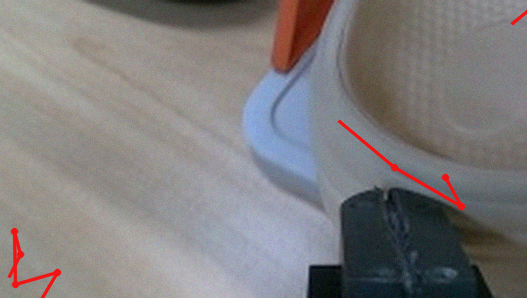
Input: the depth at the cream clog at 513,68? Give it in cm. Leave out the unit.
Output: 11.8
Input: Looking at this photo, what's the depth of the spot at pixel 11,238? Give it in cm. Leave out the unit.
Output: 19.1
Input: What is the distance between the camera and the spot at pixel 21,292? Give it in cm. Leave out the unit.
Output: 17.8
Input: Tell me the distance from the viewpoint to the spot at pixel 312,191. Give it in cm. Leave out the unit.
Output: 16.3
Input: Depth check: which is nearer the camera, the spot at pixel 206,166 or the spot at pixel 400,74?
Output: spot at pixel 400,74
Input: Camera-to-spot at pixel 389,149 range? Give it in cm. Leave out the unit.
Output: 9.0
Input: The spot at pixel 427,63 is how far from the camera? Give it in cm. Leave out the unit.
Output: 11.7
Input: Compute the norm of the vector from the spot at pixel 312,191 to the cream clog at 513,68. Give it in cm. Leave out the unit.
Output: 6.8
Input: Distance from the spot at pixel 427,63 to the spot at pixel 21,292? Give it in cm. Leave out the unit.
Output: 14.1
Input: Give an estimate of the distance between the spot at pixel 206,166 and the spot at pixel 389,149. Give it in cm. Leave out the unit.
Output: 10.6
